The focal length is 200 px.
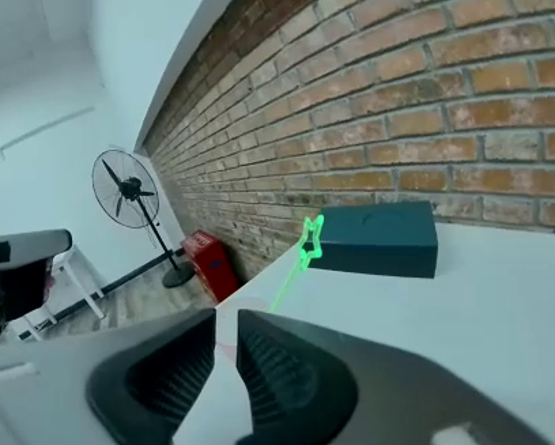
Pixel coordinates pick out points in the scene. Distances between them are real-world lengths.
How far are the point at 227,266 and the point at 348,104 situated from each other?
1138 millimetres

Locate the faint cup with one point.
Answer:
[245, 304]

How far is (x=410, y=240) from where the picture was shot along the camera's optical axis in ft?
1.034

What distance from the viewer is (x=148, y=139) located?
1647mm

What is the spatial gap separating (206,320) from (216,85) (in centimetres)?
85.4

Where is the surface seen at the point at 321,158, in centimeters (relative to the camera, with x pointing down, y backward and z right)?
(-17.7, -57.0, 12.8)

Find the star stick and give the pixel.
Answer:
[301, 246]

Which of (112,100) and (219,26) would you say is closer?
(219,26)

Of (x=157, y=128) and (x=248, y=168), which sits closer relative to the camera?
(x=248, y=168)

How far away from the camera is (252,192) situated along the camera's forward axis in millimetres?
887

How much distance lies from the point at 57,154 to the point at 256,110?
239.1cm

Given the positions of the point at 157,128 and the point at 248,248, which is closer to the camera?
the point at 248,248

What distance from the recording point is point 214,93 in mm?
715

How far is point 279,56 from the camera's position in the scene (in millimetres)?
469

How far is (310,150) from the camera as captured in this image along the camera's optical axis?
0.579m

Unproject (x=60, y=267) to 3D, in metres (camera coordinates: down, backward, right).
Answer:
(0.461, -1.211, -1.952)

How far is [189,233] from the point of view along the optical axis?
213.2cm

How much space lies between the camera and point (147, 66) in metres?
0.678

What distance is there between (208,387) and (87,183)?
8.229ft
